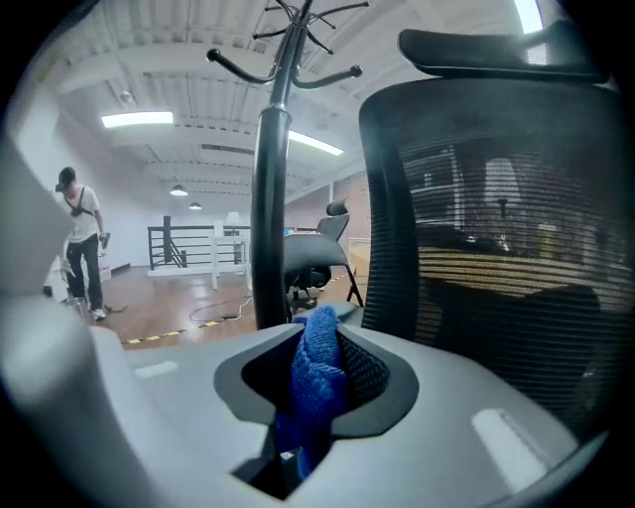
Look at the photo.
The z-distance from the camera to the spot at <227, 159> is 3.14 meters.
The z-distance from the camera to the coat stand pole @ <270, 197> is 0.19 meters.
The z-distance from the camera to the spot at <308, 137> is 2.11 meters.
